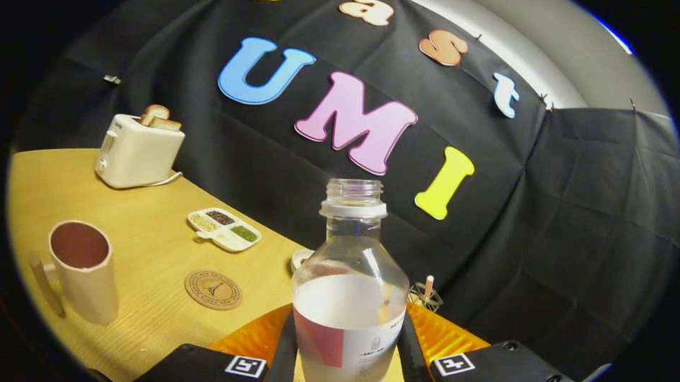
The picture puts the spot at pixel (397, 165) at a depth of 762 millimeters.
As far as I can tell, the spot at pixel (513, 203) is 798 millimeters from the camera.
The small white divided tray at (224, 228) is at a depth of 454 millimeters.
Of the round brown coaster at (212, 289) and the spot at pixel (198, 200), the lower depth value goes to the round brown coaster at (212, 289).
